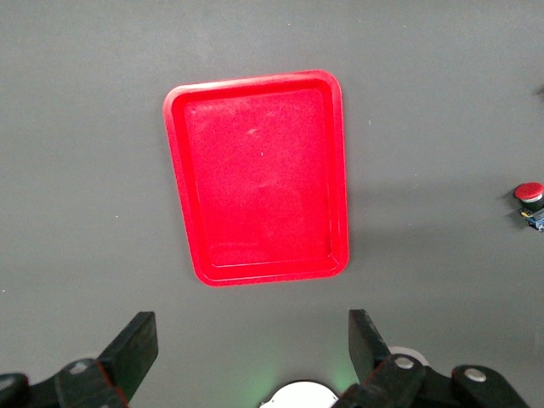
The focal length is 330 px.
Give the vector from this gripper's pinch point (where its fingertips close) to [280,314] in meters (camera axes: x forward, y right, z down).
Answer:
(0.456, 0.022, 0.138)

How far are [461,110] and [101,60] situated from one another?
1.830 ft

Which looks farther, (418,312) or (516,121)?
(418,312)

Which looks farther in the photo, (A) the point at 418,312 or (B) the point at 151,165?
(A) the point at 418,312

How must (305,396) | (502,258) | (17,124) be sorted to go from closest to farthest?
(17,124) < (502,258) < (305,396)

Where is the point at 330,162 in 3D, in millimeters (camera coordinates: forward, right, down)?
(529, 89, -72)

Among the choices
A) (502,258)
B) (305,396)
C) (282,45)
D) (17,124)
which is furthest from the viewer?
(305,396)

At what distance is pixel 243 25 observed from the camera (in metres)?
0.479

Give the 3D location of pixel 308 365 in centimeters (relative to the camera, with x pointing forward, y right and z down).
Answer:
(65.5, 6.9, 31.4)

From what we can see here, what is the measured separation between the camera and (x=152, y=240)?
58.0 cm

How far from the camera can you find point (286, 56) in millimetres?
490

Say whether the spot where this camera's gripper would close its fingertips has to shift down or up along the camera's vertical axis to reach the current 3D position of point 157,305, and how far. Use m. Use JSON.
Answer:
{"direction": "down", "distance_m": 0.123}

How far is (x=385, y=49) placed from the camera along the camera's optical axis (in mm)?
486

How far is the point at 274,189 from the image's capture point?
0.551 m

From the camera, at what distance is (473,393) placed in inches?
3.52

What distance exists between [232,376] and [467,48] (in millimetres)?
712

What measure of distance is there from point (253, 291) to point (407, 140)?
0.371 m

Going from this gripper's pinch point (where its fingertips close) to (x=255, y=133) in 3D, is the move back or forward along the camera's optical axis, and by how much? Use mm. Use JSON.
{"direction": "forward", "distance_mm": 360}

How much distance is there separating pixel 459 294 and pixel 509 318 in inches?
4.52

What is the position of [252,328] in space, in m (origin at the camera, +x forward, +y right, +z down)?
(0.631, -0.042, 0.232)

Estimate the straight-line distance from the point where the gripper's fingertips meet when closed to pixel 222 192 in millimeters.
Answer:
406

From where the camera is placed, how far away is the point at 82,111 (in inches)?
20.37

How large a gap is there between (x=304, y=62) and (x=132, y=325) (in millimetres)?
458

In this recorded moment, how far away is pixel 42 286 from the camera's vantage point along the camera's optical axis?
0.611 metres

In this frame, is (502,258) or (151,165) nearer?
(151,165)

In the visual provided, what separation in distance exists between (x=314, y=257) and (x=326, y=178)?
143 mm

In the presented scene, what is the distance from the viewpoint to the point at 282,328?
24.81 inches
